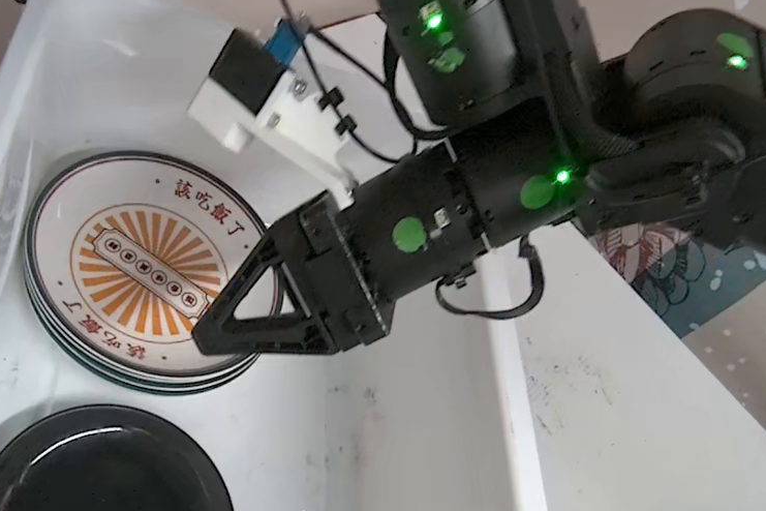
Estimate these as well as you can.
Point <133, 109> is 70 mm above the work surface.
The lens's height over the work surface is 425 mm.
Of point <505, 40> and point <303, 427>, point <505, 40> is higher.
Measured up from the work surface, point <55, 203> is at 36 mm.
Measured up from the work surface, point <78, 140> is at 44 mm.
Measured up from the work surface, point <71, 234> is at 29 mm.
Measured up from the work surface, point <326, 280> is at 197 mm.
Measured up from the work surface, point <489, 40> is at 301 mm.
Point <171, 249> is 27 mm above the work surface.
